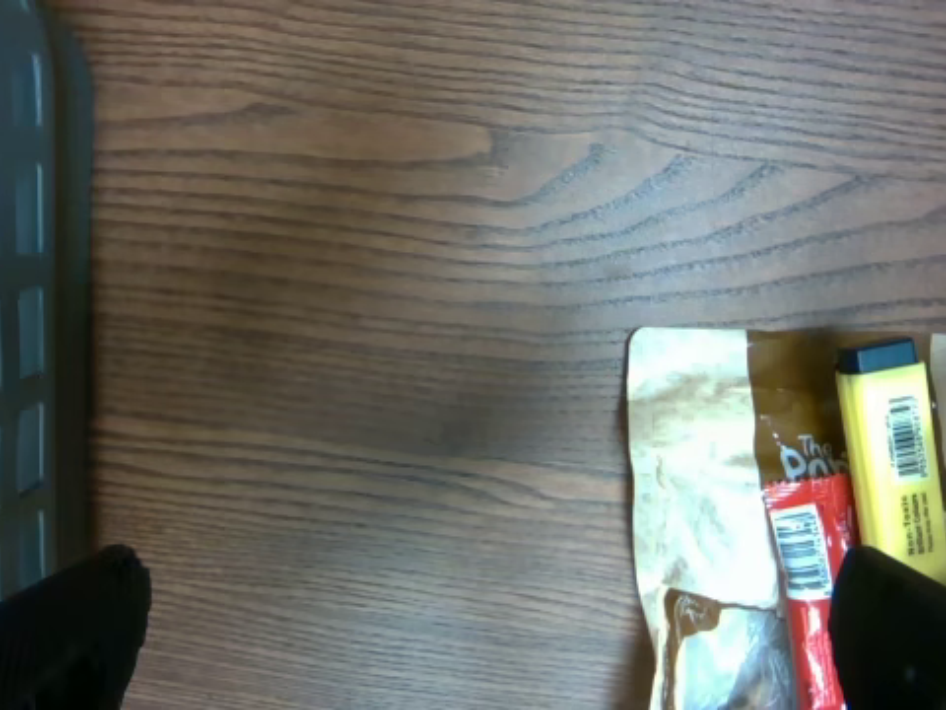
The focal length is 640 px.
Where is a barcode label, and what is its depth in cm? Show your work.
Position in the image: (907, 456)
Opposite edges: (900, 399), (911, 479)
Apparent size = √((911 - 900)² + (479 - 399)²) = 81 px
Physical size ≈ 2.7 cm
Depth = focal length × physical size / apparent size = 640 × 2.7 / 81 = 21.3 cm
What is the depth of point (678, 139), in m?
0.228
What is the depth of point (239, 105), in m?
0.228
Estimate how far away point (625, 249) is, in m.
0.235
